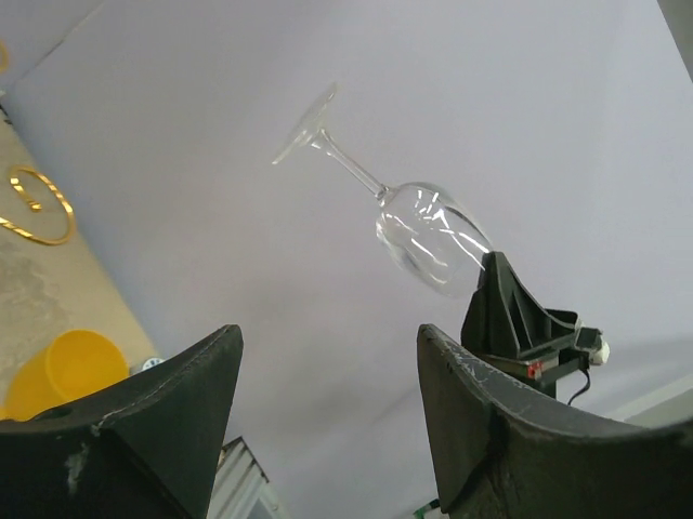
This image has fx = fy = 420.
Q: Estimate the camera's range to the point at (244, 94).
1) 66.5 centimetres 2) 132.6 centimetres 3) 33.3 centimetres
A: 1
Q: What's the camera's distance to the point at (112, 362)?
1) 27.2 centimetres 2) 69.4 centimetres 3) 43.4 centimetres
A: 3
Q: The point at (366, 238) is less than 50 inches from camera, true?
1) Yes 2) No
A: 1
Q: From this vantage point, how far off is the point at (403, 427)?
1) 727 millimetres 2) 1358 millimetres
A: 1
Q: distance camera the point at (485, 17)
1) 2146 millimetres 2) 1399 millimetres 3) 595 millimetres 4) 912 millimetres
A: 3
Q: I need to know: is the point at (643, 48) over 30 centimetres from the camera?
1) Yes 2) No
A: 1
